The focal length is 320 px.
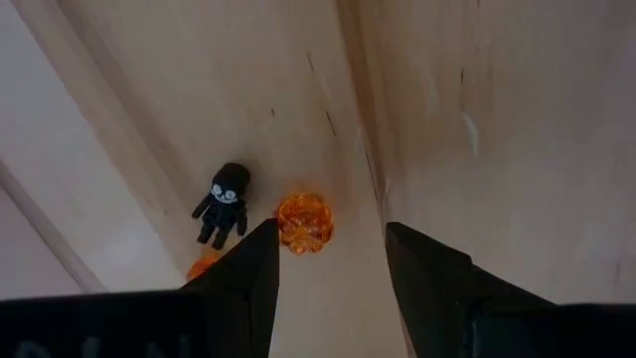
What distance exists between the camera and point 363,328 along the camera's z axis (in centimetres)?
14.8

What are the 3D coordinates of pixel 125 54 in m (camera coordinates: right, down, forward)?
(-0.059, -0.039, 0.097)

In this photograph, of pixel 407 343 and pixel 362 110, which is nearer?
pixel 362 110

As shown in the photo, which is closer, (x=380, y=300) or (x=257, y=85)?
(x=257, y=85)

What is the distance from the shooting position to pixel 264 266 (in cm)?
7.6

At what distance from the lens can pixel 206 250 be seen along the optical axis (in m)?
0.13

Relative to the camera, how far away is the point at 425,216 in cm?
11.7

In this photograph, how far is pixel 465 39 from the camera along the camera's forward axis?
89mm

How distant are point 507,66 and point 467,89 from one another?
0.039 feet

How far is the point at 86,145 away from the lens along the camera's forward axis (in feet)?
0.37

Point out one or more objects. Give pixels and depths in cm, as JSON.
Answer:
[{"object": "orange pumpkin trinket", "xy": [303, 221], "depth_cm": 11.2}]

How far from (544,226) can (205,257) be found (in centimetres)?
13.1

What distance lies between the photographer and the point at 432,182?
110 millimetres

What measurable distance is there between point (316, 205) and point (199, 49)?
0.06m

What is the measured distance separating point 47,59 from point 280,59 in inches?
2.89

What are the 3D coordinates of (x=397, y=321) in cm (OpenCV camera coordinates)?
(3.4, 6.3, 14.4)

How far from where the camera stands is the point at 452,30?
0.288 feet

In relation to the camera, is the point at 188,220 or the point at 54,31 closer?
the point at 54,31
